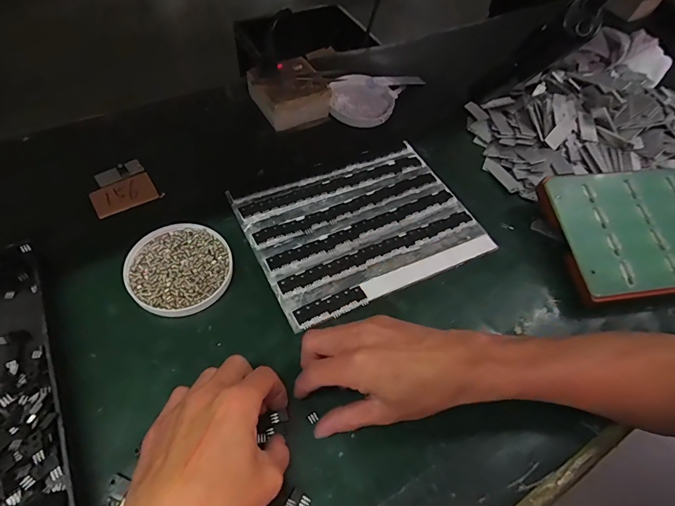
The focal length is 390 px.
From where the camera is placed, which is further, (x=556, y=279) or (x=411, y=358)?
(x=556, y=279)

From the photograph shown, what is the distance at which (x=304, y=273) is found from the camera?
38.6 centimetres

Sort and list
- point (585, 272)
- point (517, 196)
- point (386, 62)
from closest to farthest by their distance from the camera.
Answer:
point (585, 272)
point (517, 196)
point (386, 62)

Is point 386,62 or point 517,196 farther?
point 386,62

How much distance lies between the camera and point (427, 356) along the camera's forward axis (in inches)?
11.05

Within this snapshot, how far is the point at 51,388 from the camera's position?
0.951 ft

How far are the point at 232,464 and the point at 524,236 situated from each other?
0.386 metres

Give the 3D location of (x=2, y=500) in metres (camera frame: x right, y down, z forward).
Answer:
(-0.231, 0.170, 0.260)

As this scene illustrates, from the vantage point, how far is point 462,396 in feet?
0.918

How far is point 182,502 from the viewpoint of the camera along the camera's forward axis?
0.663 ft

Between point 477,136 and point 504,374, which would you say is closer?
point 504,374

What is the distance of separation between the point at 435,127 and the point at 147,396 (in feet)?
1.564

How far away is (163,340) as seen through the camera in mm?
344

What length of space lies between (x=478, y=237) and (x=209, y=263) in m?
0.289

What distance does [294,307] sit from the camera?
1.206 feet

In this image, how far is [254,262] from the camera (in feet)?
1.291

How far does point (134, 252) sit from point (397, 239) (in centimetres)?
27.1

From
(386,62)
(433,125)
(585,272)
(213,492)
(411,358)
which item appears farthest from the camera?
(386,62)

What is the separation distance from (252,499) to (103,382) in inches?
6.98

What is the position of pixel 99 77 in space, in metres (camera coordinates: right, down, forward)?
(-1.058, -0.779, 1.688)

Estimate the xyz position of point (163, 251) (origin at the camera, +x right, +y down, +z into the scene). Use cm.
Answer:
(-17.7, -0.2, 38.7)

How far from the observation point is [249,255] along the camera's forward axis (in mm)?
399

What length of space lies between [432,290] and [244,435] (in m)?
0.233
